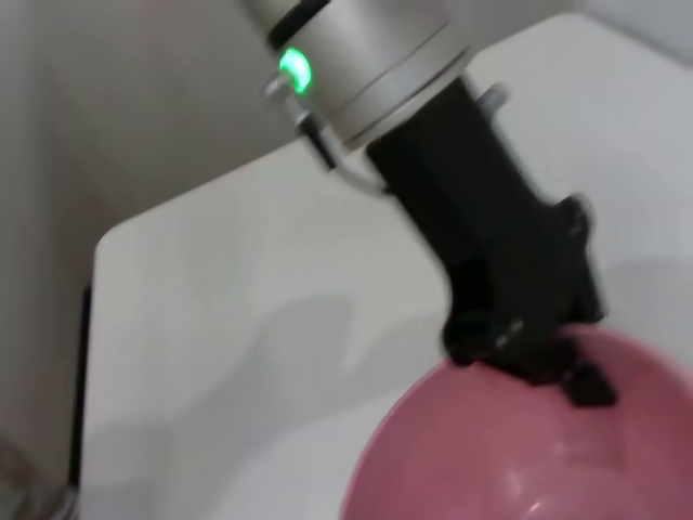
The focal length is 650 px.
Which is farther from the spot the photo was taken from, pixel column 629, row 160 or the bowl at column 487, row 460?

pixel column 629, row 160

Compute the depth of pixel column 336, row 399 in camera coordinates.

465 mm

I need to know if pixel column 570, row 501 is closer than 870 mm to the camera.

yes

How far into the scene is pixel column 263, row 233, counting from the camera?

636 mm

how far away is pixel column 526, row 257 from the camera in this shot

269 mm

